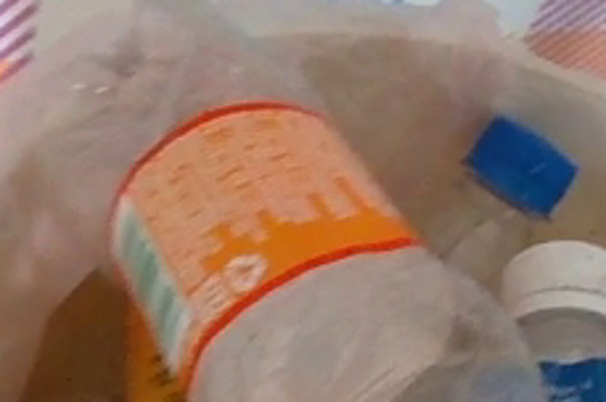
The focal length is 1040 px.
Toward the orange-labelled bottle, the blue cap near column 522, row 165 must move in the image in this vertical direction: down.
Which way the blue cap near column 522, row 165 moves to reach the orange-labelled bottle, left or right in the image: left.
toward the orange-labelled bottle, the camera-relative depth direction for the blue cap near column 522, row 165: closer
